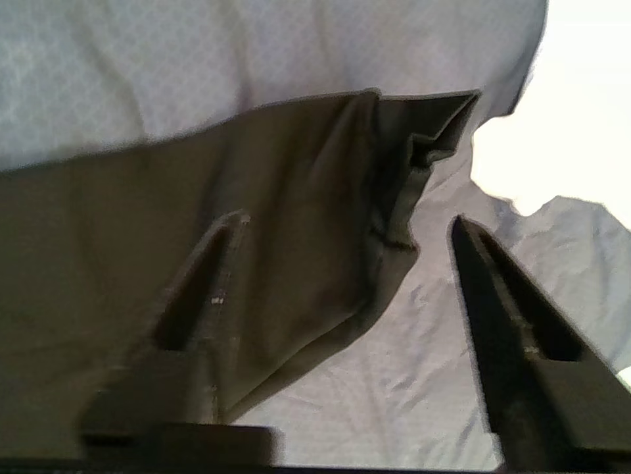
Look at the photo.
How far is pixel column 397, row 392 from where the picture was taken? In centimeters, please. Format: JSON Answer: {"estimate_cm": 30.8}
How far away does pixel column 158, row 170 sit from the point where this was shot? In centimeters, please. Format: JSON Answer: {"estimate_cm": 21.2}
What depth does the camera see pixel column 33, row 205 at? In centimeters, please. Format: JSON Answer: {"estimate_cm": 18.5}
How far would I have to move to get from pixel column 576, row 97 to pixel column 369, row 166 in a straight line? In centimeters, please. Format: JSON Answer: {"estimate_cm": 24.1}
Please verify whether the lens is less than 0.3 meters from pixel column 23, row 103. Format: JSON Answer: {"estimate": true}
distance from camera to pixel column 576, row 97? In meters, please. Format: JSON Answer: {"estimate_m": 0.378}
